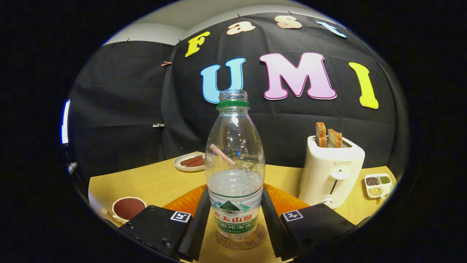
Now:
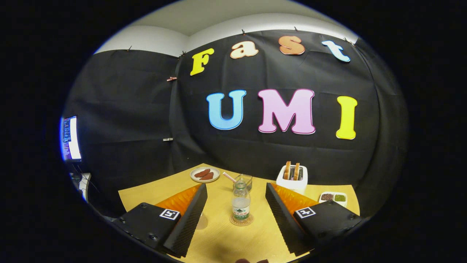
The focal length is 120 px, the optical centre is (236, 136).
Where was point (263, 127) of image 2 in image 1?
[270, 93]
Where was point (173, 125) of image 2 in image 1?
[164, 110]
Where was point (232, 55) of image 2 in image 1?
[228, 33]
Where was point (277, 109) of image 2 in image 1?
[285, 71]
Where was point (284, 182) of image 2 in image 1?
[325, 151]
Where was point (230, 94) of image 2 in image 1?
[227, 63]
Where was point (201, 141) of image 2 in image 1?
[194, 123]
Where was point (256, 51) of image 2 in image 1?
[253, 27]
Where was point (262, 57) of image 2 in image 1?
[260, 31]
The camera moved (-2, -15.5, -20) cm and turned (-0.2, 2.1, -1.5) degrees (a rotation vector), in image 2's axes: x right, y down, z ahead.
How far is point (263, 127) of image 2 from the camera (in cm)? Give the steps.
In image 1: (270, 93)
Lens distortion: too large to triangulate
Estimated depth: about 69.9 cm
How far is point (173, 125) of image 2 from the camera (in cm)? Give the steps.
In image 1: (164, 110)
Lens distortion: too large to triangulate
Estimated depth: about 106.6 cm
